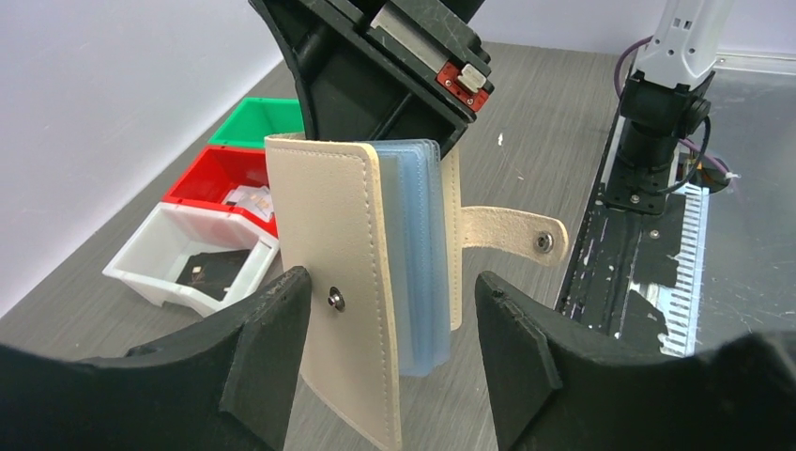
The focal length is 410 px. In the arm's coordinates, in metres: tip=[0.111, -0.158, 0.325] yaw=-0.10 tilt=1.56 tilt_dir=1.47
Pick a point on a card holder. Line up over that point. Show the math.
Card holder: at (324, 174)
Spot straight below the gripper: (391, 276)
Offset right in the picture ~ -0.016 m
Offset up in the picture ~ 0.019 m
Picture right, in the arm's axes = (cos(yaw), sin(yaw)) = (cos(-0.10), sin(-0.10)) = (0.995, -0.100)
Picture up, in the arm's axes = (-sin(yaw), cos(yaw)) = (0.100, 0.995)
Move = offset right * picture right + offset up * picture up = -0.016 * (0.995, -0.100) + 0.019 * (0.100, 0.995) = (-0.014, 0.021) m
New position = tip + move = (0.111, -0.158) + (-0.014, 0.021) = (0.097, -0.137) m
Distance to move = sqrt((-0.014)**2 + 0.021**2) = 0.025 m
Lined up already (within 0.02 m)? 0.025 >= 0.02, so no
